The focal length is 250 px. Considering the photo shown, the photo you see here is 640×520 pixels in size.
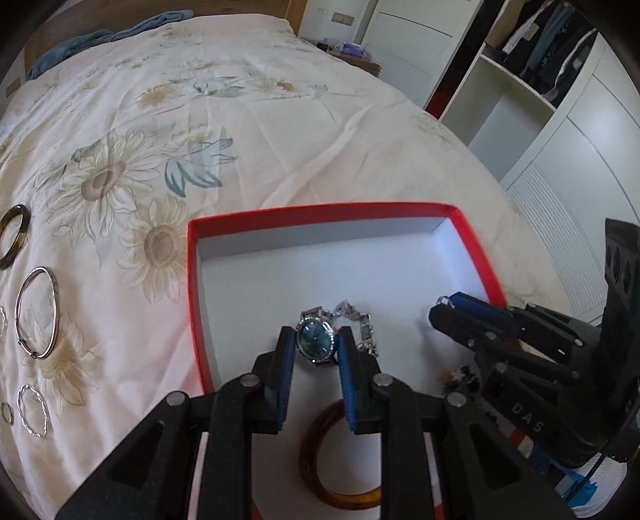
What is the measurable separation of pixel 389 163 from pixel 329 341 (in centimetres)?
20.0

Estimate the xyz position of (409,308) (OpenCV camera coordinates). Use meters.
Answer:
(0.068, 0.029, 0.168)

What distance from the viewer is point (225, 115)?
22.2 centimetres

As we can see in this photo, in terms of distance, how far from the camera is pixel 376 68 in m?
1.186

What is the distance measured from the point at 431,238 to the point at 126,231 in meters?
0.251

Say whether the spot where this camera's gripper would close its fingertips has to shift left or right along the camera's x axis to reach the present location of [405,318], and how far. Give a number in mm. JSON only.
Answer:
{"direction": "right", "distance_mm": 63}

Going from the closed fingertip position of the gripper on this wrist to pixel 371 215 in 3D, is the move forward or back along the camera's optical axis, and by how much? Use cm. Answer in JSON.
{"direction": "forward", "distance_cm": 2.9}

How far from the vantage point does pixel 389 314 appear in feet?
0.525

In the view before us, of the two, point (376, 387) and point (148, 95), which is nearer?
point (376, 387)

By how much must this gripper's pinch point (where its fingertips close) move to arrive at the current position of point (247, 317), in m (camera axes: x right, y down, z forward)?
(-0.039, -0.008, 0.003)

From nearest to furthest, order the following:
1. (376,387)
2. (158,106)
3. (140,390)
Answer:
(376,387), (140,390), (158,106)

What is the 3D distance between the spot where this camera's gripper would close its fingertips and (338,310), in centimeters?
2.5

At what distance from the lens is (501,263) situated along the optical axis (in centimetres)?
21.2

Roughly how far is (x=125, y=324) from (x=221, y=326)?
0.209 feet

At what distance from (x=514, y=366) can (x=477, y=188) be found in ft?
0.859

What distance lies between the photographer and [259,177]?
18.1 cm

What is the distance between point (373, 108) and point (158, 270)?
0.358 metres

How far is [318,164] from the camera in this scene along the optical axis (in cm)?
20.4

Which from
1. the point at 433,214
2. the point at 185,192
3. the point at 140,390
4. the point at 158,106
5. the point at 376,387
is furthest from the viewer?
the point at 158,106

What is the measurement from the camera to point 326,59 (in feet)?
1.707

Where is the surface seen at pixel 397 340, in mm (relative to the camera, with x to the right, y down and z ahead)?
(54, 47, 153)

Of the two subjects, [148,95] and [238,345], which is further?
[148,95]

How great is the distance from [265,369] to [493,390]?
9.8cm

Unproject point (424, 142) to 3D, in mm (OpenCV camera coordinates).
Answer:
(149, -176, 284)

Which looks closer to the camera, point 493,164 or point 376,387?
point 376,387

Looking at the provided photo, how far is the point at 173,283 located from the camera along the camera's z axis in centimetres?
13.0

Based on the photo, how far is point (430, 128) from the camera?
328mm
